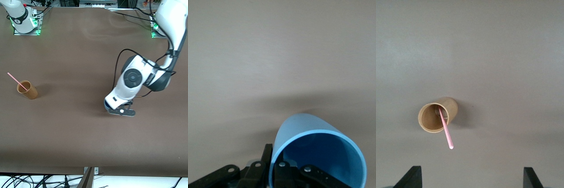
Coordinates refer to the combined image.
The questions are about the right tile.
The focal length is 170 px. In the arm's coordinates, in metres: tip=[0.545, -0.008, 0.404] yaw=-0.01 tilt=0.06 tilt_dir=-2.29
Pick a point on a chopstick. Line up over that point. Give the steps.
Chopstick: pixel (445, 131)
Going straight down, the gripper lands at: (486, 106)
Error right in the picture ≈ -0.096 m
Error up in the picture ≈ -0.037 m
Picture right, in the arm's axes = (cos(yaw), sin(yaw)) = (cos(-0.01), sin(-0.01)) = (1.000, -0.010)
Picture up, in the arm's axes = (-sin(yaw), cos(yaw)) = (0.010, 1.000)
Move = error right × picture right + error up × picture up = -0.096 × (1.000, -0.010) + (-0.037) × (0.010, 1.000) = (-0.096, -0.036) m
Goal = tip + move = (0.545, -0.008) + (-0.096, -0.036) = (0.449, -0.044) m
Length of the move = √((-0.096)² + (-0.036)²) = 0.103 m
Lined up to begin with (within 0.02 m)? 0.103 ≥ 0.02, so no
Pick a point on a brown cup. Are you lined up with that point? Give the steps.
Brown cup: pixel (447, 110)
Going straight down, the gripper lands at: (486, 106)
Error right in the picture ≈ -0.098 m
Error up in the picture ≈ 0.008 m (measured parallel to the ground, though from here the point appears below the landing spot)
Picture right, in the arm's axes = (cos(yaw), sin(yaw)) = (cos(-0.01), sin(-0.01)) = (1.000, -0.010)
Picture up, in the arm's axes = (-sin(yaw), cos(yaw)) = (0.010, 1.000)
Move = error right × picture right + error up × picture up = -0.098 × (1.000, -0.010) + 0.008 × (0.010, 1.000) = (-0.098, 0.009) m
Goal = tip + move = (0.545, -0.008) + (-0.098, 0.009) = (0.447, 0.001) m
Length of the move = √((-0.098)² + 0.009²) = 0.098 m
Lined up (within 0.02 m)? 0.098 ≥ 0.02, so no
